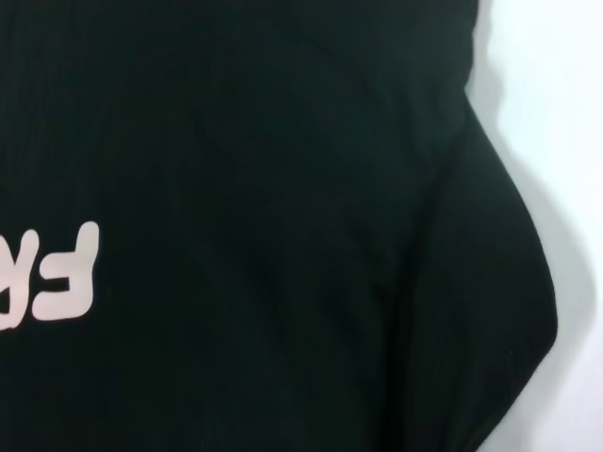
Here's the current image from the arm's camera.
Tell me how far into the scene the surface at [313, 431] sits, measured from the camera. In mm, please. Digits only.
209
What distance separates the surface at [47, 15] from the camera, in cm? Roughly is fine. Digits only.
34
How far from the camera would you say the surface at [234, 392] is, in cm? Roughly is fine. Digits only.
23
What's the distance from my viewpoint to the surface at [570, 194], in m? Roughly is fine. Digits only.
0.21
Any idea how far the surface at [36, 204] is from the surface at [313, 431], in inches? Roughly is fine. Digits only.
7
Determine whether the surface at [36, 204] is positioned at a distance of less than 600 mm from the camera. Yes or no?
yes
